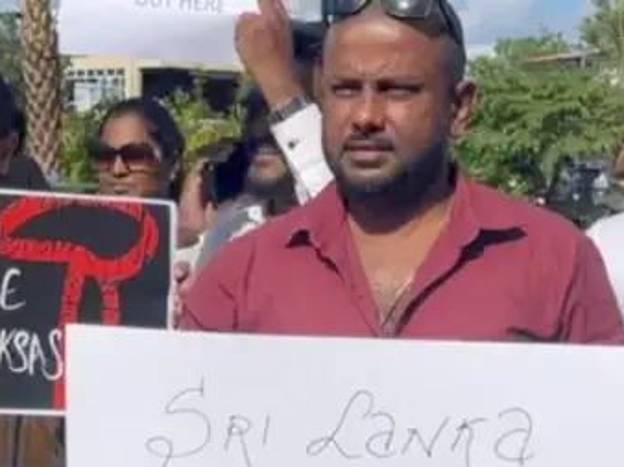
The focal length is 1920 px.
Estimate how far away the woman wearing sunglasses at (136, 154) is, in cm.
542.2
